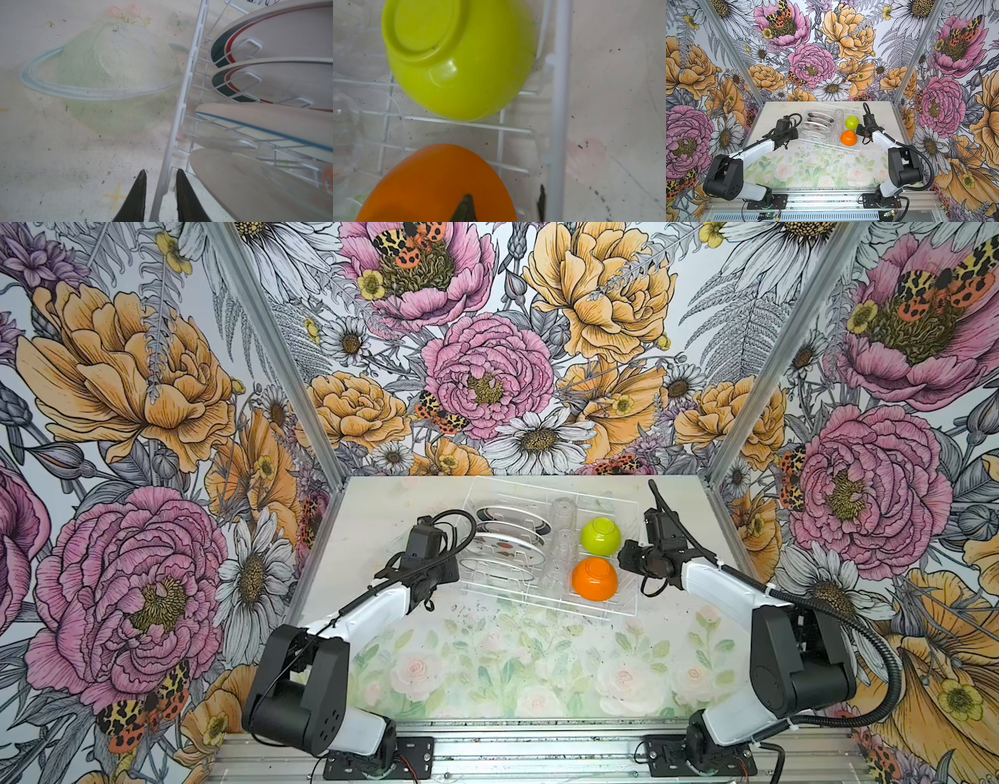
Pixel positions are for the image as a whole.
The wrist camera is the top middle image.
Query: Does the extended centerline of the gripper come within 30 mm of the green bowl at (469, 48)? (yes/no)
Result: no
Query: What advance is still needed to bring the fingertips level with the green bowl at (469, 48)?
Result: roughly 44 mm
